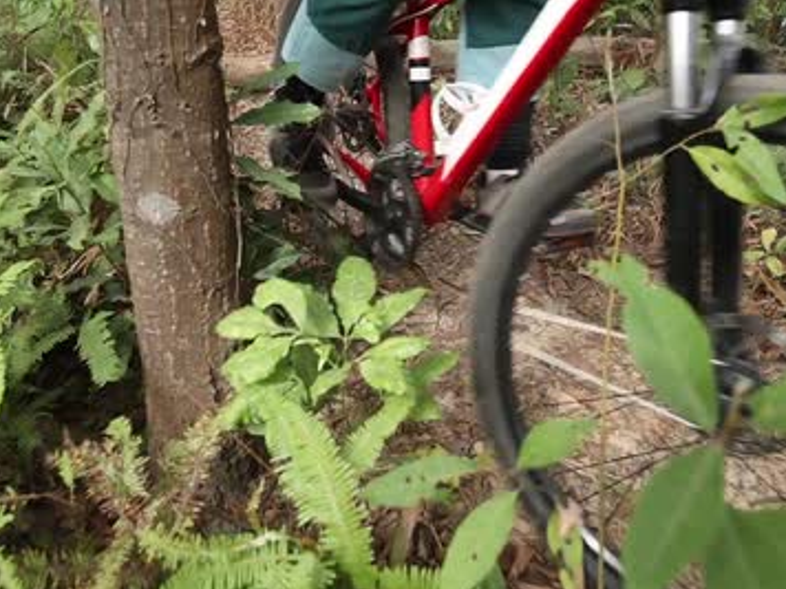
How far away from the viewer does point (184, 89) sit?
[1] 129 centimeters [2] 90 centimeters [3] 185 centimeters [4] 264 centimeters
[2] 90 centimeters
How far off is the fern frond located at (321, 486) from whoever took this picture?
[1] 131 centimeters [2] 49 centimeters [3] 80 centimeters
[3] 80 centimeters
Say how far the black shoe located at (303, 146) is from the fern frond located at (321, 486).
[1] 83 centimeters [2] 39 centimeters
[1] 83 centimeters
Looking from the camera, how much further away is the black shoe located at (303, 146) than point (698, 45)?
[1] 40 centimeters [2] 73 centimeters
[2] 73 centimeters
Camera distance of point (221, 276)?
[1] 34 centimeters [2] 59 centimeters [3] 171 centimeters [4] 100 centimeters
[4] 100 centimeters
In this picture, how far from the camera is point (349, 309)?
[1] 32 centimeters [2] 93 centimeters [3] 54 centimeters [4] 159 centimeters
[2] 93 centimeters
